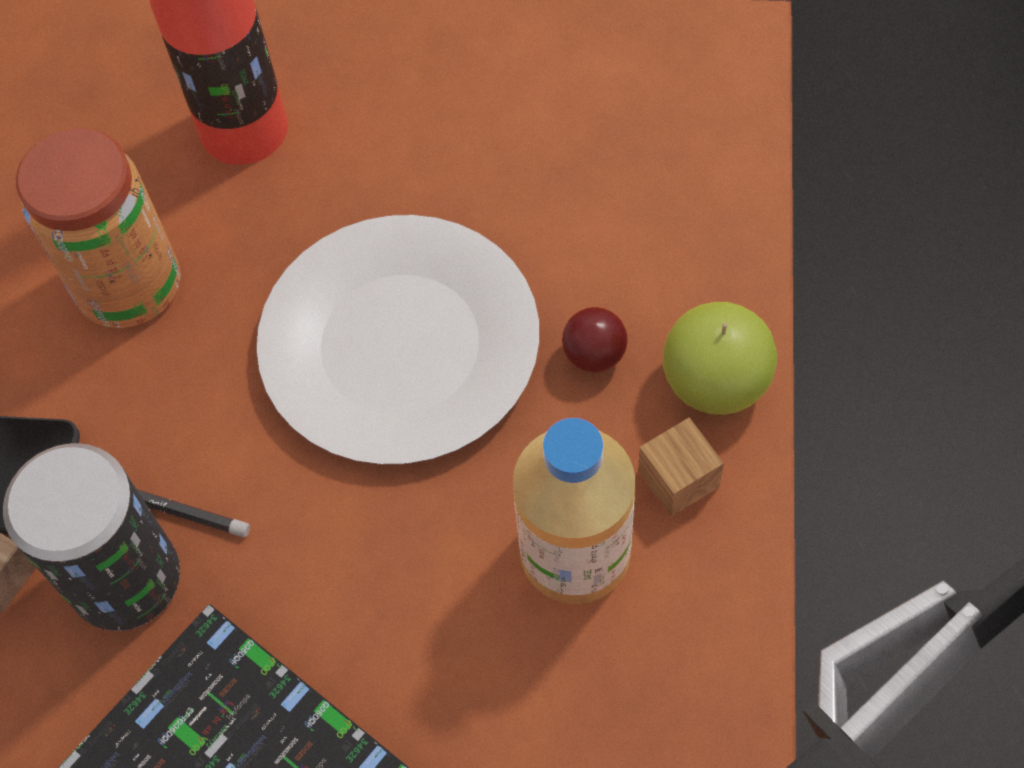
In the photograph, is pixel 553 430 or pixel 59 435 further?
pixel 59 435

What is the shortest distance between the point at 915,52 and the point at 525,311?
49.52 inches

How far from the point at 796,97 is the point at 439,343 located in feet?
3.869

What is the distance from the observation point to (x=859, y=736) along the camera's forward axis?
0.596 metres

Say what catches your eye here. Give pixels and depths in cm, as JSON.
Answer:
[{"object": "can", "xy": [92, 536], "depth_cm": 80.2}, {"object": "ball", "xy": [594, 339], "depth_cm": 93.7}]

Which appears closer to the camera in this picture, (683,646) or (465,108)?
(683,646)

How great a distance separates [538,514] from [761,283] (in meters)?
0.266

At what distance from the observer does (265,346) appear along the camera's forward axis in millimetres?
971

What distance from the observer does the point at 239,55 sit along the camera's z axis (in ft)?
3.153

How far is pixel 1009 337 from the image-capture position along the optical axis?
185.7 centimetres

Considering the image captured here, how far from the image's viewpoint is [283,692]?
2.854ft

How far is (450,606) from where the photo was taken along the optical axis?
2.968 feet

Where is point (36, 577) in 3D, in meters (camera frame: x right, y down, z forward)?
(-0.279, 0.114, 0.924)

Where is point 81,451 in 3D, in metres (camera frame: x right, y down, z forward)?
(-0.226, 0.035, 0.824)

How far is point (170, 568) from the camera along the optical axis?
2.937 ft

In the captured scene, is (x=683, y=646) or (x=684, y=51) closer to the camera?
(x=683, y=646)

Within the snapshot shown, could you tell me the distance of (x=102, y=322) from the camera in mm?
988

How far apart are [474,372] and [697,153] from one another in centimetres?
21.8
